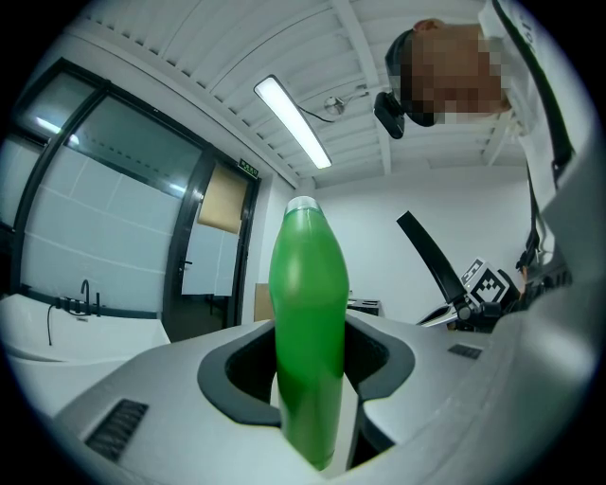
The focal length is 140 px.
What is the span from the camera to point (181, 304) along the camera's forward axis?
112.8cm

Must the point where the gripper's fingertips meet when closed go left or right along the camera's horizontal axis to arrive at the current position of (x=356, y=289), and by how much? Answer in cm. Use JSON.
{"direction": "right", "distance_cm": 70.1}

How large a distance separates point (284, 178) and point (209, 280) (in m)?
1.928

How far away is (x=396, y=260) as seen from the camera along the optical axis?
1637mm

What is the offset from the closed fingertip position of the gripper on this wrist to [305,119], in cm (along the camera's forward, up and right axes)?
(94.8, 112.5, 0.3)

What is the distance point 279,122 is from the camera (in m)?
1.449

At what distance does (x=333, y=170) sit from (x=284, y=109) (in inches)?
57.98

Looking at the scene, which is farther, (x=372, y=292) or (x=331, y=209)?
(x=331, y=209)

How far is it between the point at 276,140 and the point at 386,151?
1.478 metres

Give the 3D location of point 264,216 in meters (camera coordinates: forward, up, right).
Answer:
(1.925, 0.320, -0.546)

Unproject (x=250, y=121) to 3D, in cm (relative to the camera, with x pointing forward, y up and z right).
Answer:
(143.3, 148.3, -67.4)

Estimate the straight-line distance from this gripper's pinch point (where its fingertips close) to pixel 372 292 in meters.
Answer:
1.925

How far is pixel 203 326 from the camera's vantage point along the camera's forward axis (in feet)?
4.255

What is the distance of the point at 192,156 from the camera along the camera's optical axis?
1.318 m

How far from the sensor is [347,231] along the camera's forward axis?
206.6 cm

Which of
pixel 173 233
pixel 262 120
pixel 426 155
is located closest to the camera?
pixel 173 233

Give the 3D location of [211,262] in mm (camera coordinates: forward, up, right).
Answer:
(1490, -273, -1080)

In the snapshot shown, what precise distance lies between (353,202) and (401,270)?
3.927 feet

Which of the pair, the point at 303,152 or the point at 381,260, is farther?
the point at 303,152

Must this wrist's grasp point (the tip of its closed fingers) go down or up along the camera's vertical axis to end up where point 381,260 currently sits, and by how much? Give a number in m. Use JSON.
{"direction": "down", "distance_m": 0.217}

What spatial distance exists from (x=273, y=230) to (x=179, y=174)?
1.368m

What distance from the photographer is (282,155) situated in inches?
79.56

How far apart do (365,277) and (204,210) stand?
2166 mm

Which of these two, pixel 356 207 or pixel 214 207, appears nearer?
pixel 214 207

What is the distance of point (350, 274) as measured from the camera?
1898 mm

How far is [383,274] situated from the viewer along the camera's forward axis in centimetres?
168.4

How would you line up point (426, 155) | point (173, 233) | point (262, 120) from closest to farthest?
point (173, 233) < point (262, 120) < point (426, 155)
